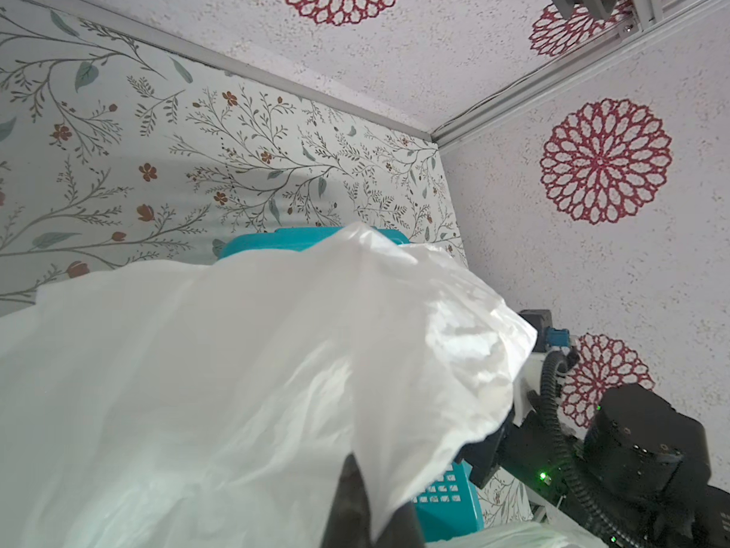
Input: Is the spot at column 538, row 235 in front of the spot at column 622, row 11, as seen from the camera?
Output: nope
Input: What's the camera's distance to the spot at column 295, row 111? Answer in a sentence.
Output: The spot at column 295, row 111 sits 54.2 centimetres from the camera.
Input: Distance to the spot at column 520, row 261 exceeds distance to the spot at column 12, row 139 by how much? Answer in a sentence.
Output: Relative to the spot at column 12, row 139, the spot at column 520, row 261 is further back by 50.4 centimetres.
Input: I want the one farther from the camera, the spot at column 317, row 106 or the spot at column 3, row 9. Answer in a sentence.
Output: Of the spot at column 317, row 106 and the spot at column 3, row 9, the camera is farther from the spot at column 317, row 106.
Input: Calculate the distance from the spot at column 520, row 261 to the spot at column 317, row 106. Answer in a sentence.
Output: The real-world distance between the spot at column 520, row 261 and the spot at column 317, row 106 is approximately 50.1 centimetres.
